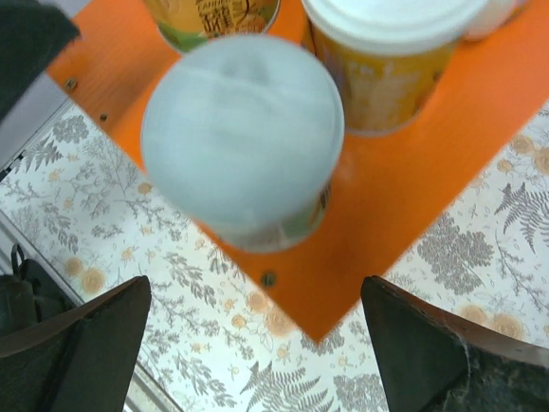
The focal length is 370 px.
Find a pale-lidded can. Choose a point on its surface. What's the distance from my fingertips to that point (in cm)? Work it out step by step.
Where the fingertips would meet: at (255, 278), depth ≈ 14.9 cm
Pale-lidded can: at (243, 133), depth ≈ 11.7 cm
Forward = object depth − fingertip depth = 11.7 − 14.9 = -3.2 cm
Right of the fingertips ≈ -0.4 cm
Down from the fingertips ≈ -5.0 cm
Total distance = √(forward² + right² + down²) = √((-3.2)² + (-0.4)² + (-5.0)²) = 5.9 cm
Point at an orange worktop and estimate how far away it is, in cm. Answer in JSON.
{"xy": [396, 199], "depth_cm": 17.7}
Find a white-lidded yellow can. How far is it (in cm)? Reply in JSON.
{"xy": [382, 66], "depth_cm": 12.8}
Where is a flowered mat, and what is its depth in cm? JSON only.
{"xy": [264, 399], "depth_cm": 49.6}
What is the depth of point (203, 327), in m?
0.526
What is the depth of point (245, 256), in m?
0.182
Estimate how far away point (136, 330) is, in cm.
13.2
